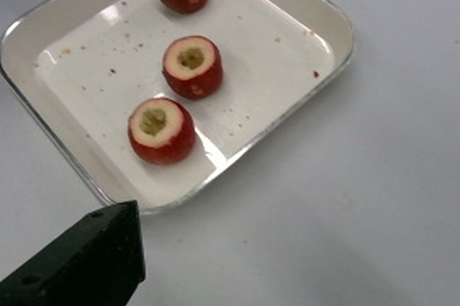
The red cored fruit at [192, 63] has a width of 2.8cm.
